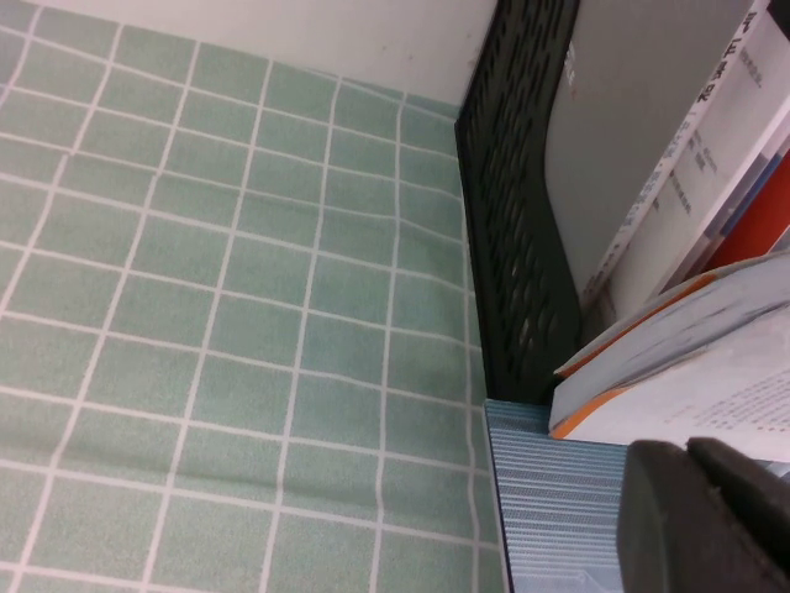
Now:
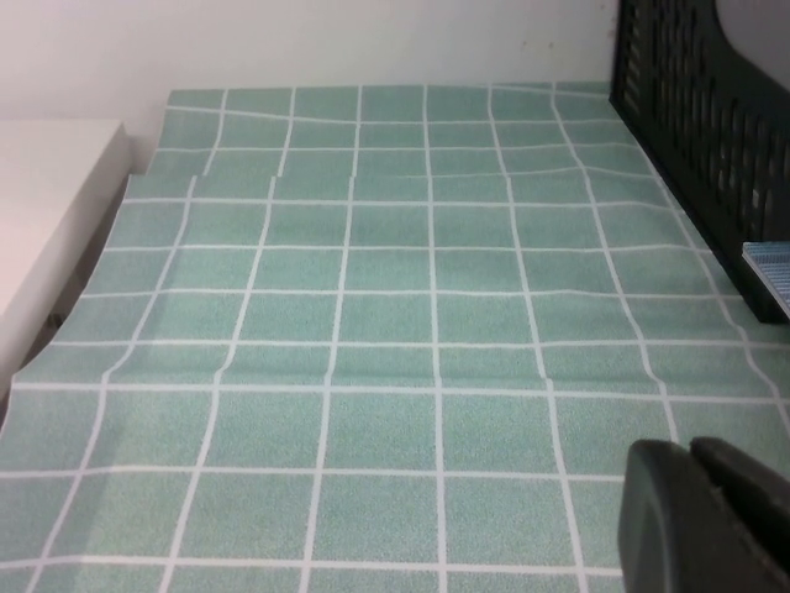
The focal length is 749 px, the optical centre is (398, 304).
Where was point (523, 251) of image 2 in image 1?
[310, 313]
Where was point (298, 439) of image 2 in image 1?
[8, 524]
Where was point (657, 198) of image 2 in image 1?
[456, 272]
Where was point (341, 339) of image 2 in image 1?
[87, 397]
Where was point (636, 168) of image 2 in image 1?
[449, 228]
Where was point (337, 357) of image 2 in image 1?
[77, 422]
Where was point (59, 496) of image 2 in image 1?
out of view
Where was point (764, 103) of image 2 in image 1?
[549, 264]
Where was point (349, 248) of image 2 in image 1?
[129, 273]
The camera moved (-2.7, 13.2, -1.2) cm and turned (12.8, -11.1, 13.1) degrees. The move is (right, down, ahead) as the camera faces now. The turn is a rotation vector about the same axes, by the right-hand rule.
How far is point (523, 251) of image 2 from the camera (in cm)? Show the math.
Match in image 1: (310, 313)
Lens distortion: small
With the camera's turn undone = (310, 313) rotated by (-12.8, 11.1, -13.1) degrees = (479, 486)
Shift in y = 486 - 251 = 235 px
Pixels from centre = 486 - 304 = 182 px
Depth = (focal length × move down - pixels from centre × move ahead) / shift = (749 × 13.2 - 182 × (-1.2)) / 235 = (9886.8 - (-218.4)) / 235 = 10105.2 / 235 = 43.0 cm
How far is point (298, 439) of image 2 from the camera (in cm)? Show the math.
Match in image 1: (8, 524)
Lens distortion: small
With the camera's turn undone = (8, 524) rotated by (-12.8, 11.1, -13.1) degrees = (226, 769)
Shift in y = 769 - 439 = 330 px
Pixels from centre = 769 - 304 = 465 px
Depth = (focal length × move down - pixels from centre × move ahead) / shift = (749 × 13.2 - 465 × (-1.2)) / 330 = (9886.8 - (-558)) / 330 = 10444.8 / 330 = 31.7 cm
